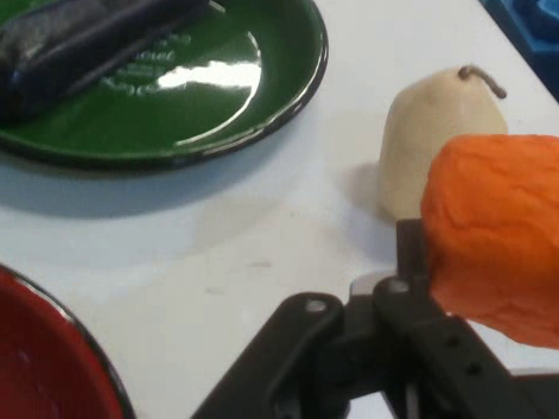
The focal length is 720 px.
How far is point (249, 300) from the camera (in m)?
0.334
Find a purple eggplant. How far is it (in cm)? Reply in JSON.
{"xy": [59, 45], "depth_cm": 36.6}
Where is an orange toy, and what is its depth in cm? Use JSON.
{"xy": [510, 202], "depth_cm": 16.9}
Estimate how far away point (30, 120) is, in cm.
37.0
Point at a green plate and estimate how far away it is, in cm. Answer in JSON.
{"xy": [221, 83], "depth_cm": 42.3}
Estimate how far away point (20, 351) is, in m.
0.273
